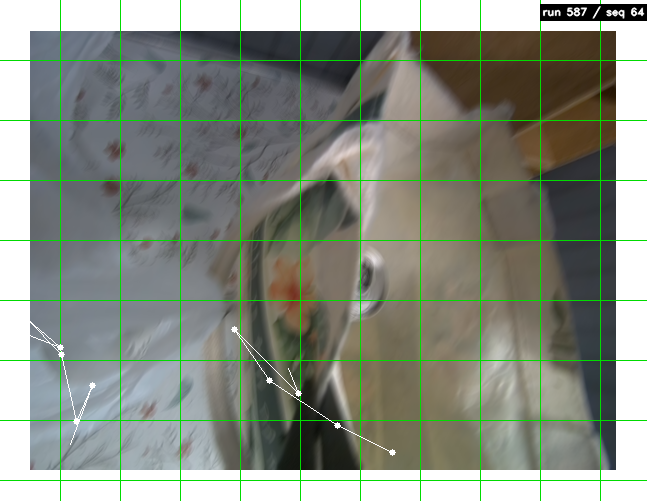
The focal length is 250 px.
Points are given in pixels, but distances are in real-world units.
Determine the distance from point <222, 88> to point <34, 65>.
About 7.3 in.
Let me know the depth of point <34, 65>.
About 9.5 in.
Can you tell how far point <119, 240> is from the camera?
About 9.5 in.
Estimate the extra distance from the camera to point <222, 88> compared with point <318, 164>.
About 10.2 in.
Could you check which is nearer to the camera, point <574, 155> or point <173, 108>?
Point <173, 108>.
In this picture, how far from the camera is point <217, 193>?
About 12.2 in.
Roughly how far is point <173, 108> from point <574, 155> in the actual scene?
About 27.6 in.
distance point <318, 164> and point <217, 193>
About 10.3 in.
